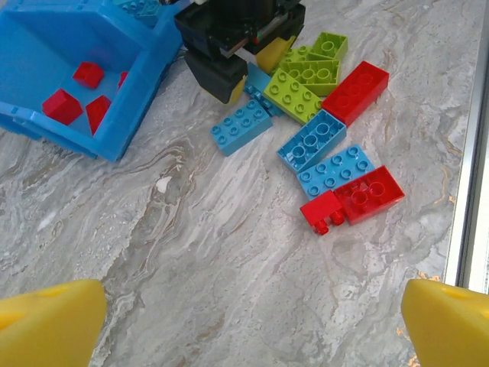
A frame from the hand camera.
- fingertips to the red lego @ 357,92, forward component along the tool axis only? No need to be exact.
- Approx. 0.23 m.
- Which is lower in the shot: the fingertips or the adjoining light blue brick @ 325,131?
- The fingertips.
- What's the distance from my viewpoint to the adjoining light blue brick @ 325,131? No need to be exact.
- Approx. 0.30 m.
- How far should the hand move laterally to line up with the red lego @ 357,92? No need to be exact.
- Right by 0.10 m.
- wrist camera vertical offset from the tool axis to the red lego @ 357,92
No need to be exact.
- Up by 0.03 m.
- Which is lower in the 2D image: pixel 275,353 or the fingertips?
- Pixel 275,353.
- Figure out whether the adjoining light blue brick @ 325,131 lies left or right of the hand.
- Right.
